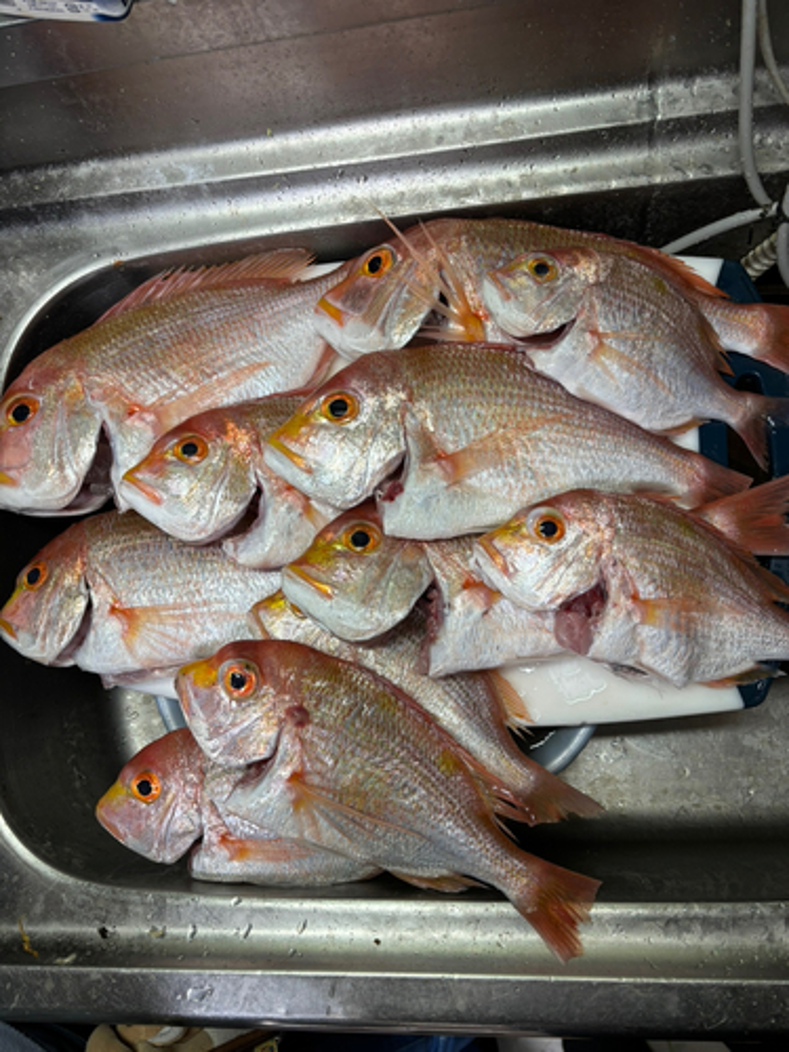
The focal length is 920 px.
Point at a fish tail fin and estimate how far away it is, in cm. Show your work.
Location: (554, 903)
Opposite edges: (531, 859), (579, 956)
Size in the image = √((579 − 531)² + (956 − 859)²) = 108 px
Actual size ≈ 6.5 cm
Depth = focal length × actual size / size in the image = 920 × 6.5 / 108 = 55.4 cm
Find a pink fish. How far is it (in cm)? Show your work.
Location: (369, 779)
Opposite edges: (188, 665), (583, 918)
Size in the image = √((583 − 188)² + (918 − 665)²) = 469 px
Actual size ≈ 28.1 cm
Depth = focal length × actual size / size in the image = 920 × 28.1 / 469 = 55.1 cm
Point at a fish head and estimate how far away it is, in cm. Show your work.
Location: (344, 434)
Opposite edges: (297, 489), (398, 367)
Size in the image = √((398 − 297)² + (489 − 367)²) = 158 px
Actual size ≈ 9.3 cm
Depth = focal length × actual size / size in the image = 920 × 9.3 / 158 = 54.2 cm
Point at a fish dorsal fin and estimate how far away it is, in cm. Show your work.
Location: (215, 278)
Opposite edges: (95, 322), (312, 255)
Size in the image = √((312 − 95)² + (322 − 255)²) = 227 px
Actual size ≈ 16.4 cm
Depth = focal length × actual size / size in the image = 920 × 16.4 / 227 = 66.5 cm
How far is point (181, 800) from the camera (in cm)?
59.6
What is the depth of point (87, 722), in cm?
73.3
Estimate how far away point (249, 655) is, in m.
0.55
